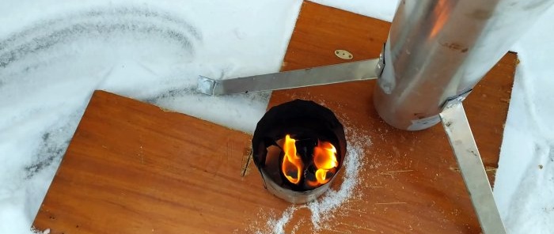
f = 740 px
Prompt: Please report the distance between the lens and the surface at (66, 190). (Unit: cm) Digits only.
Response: 92

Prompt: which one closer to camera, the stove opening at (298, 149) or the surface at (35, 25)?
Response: stove opening at (298, 149)

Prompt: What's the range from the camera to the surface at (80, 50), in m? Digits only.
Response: 1.04

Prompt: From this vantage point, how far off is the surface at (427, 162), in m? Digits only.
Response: 0.93

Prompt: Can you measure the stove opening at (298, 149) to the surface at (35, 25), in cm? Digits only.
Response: 44

